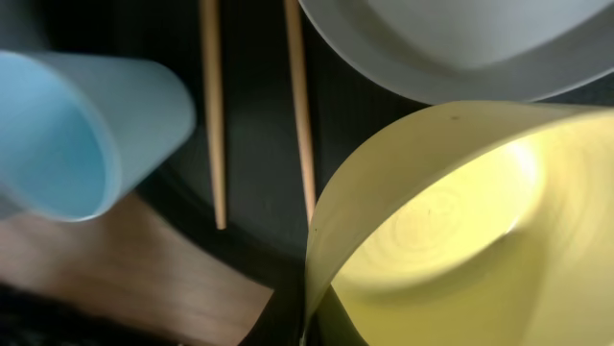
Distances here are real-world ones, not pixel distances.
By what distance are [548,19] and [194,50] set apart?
0.189 meters

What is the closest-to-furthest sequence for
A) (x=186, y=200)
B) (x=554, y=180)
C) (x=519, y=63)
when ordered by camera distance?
(x=554, y=180)
(x=519, y=63)
(x=186, y=200)

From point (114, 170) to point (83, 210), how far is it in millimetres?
36

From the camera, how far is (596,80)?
0.484 ft

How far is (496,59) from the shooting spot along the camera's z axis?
0.511ft

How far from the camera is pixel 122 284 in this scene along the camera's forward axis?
313mm

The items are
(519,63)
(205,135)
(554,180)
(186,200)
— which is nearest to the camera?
(554,180)

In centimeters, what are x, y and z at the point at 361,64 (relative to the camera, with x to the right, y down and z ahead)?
(2.8, -5.3, 15.5)

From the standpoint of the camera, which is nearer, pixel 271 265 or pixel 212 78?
pixel 212 78

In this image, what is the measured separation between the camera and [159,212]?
0.242 meters

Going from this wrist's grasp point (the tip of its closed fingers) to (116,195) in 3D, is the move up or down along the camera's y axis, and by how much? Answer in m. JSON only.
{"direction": "up", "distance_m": 0.024}

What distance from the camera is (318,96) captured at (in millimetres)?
185

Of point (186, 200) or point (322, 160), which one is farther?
point (186, 200)

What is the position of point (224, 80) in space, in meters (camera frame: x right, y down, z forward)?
(-0.050, -0.058, 0.195)

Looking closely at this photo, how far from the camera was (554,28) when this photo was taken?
0.145 meters

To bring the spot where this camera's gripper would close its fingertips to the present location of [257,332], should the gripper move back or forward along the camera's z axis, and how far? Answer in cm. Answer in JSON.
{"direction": "back", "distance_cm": 3.5}

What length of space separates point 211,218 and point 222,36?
0.431ft

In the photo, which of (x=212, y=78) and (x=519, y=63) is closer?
(x=519, y=63)

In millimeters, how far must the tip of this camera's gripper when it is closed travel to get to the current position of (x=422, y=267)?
55

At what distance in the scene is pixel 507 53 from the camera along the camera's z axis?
15.4 cm

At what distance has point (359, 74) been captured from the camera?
175 mm

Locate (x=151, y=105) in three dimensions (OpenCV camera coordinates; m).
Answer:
(-0.079, -0.034, 0.159)

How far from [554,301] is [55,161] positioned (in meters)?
0.228

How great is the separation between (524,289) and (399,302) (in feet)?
0.150

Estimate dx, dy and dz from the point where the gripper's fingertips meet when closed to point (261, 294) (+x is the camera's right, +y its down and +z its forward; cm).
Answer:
(-3.7, 7.2, 17.7)

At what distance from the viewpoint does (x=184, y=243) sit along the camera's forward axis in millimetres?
268

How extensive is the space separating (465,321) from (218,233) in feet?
0.583
